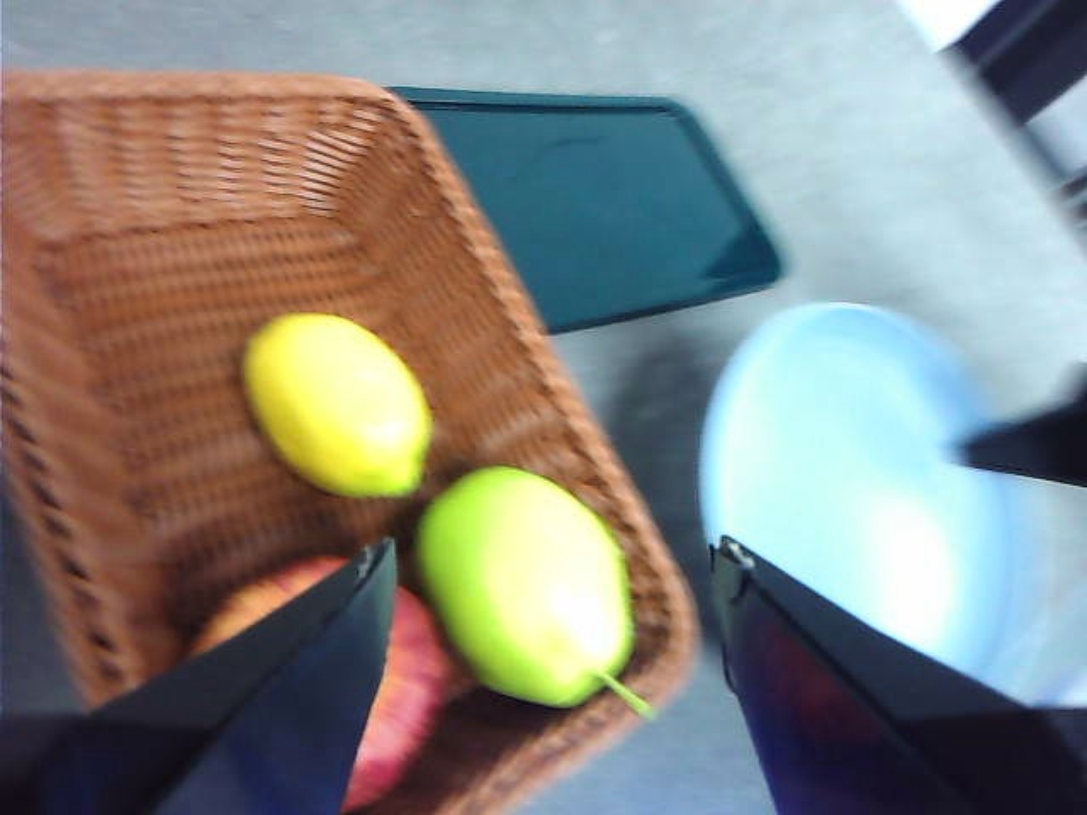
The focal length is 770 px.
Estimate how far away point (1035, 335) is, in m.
0.689
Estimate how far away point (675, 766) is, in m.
0.341
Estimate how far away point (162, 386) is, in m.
0.302
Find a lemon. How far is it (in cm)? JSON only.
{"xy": [337, 403], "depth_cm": 27.7}
